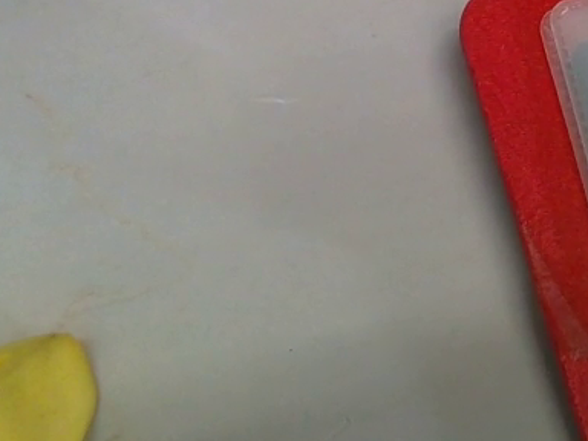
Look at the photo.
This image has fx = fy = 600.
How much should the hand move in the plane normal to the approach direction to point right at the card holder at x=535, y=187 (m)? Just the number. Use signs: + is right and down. [0.024, -0.024]
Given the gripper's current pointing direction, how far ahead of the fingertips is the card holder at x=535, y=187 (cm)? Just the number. 1.4
